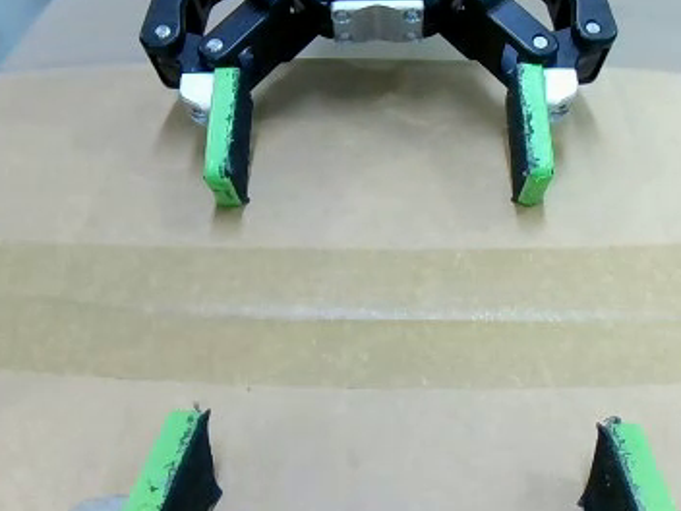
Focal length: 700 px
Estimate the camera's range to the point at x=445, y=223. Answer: Looks like 20.6cm.
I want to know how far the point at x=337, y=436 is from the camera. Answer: It's about 16.3cm away.
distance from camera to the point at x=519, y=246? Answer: About 19.8cm from the camera.
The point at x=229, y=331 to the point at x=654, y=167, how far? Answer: Roughly 14.6cm.
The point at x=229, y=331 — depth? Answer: Roughly 18.4cm from the viewpoint.
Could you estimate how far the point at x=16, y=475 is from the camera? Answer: The depth is 15.1cm.
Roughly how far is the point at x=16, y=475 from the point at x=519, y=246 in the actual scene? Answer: Estimated: 14.9cm.
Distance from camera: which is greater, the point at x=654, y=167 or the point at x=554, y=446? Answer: Looks like the point at x=654, y=167.
